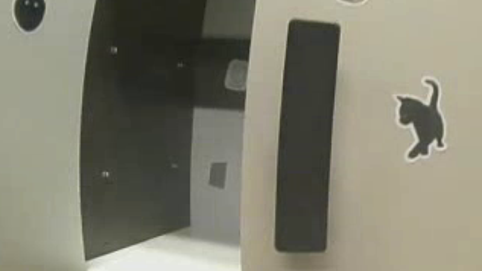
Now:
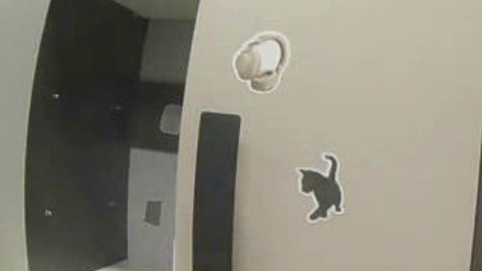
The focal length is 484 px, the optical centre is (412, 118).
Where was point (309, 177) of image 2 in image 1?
[408, 105]
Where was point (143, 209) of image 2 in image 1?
[207, 171]
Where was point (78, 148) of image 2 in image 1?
[138, 105]
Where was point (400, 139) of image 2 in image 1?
out of view
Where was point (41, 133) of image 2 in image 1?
[98, 87]
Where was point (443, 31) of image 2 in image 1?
out of view
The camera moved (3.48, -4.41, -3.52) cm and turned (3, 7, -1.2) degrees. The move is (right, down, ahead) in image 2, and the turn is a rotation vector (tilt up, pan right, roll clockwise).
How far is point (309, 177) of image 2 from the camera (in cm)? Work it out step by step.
Match in image 1: (408, 105)
Lens distortion: too large to triangulate
Depth by eye ≈ 44.5 cm
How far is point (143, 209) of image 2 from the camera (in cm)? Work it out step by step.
Match in image 1: (207, 171)
Lens distortion: too large to triangulate
Depth by eye ≈ 69.3 cm
